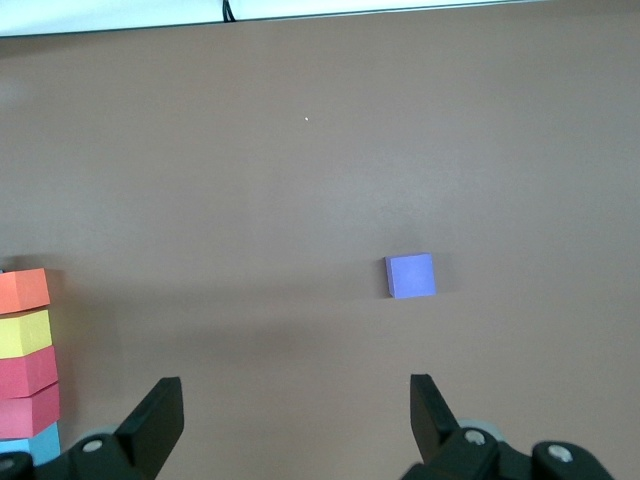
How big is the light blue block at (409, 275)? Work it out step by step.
Actual size ≈ 6.5 cm
Edges: (388, 278), (433, 273)
Size in the image = sqrt((433 - 388)^2 + (278 - 273)^2) = 45 px
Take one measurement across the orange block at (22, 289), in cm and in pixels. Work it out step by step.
Actual size ≈ 5.8 cm
Edges: (20, 271), (25, 309)
Size in the image = sqrt((25 - 20)^2 + (309 - 271)^2) = 38 px
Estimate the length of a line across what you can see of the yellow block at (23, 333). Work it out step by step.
Actual size ≈ 6.4 cm
Edges: (20, 313), (27, 354)
Size in the image = sqrt((27 - 20)^2 + (354 - 313)^2) = 42 px
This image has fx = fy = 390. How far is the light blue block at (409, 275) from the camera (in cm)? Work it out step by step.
Distance from the camera = focal length * actual size / size in the image = 390 * 6.5 / 45 = 56.3 cm
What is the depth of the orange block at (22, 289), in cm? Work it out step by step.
Distance from the camera = focal length * actual size / size in the image = 390 * 5.8 / 38 = 59.5 cm
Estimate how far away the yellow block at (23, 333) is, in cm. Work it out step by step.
Distance from the camera = focal length * actual size / size in the image = 390 * 6.4 / 42 = 59.4 cm
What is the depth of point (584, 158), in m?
0.607
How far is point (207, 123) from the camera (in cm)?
62.3
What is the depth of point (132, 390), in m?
0.634
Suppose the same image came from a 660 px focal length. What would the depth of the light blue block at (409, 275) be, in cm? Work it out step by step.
Distance from the camera = focal length * actual size / size in the image = 660 * 6.5 / 45 = 95.3 cm
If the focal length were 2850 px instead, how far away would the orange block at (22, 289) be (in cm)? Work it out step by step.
Distance from the camera = focal length * actual size / size in the image = 2850 * 5.8 / 38 = 435.0 cm
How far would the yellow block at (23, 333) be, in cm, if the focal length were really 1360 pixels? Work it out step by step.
Distance from the camera = focal length * actual size / size in the image = 1360 * 6.4 / 42 = 207.2 cm
